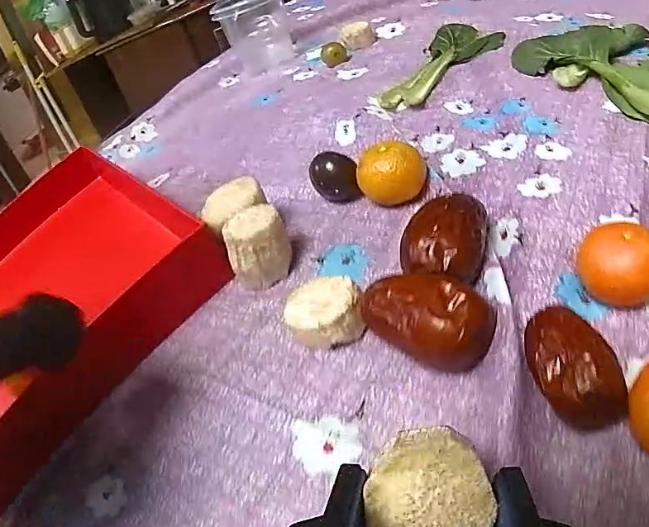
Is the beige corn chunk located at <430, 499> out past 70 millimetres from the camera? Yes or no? yes
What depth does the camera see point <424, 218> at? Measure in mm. 195 millimetres
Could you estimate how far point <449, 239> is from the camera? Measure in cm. 18.3 centimetres
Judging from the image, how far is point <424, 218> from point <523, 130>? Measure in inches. 4.4 inches
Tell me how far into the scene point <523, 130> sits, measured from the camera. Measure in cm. 26.1 centimetres
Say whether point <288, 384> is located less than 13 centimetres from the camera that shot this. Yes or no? no
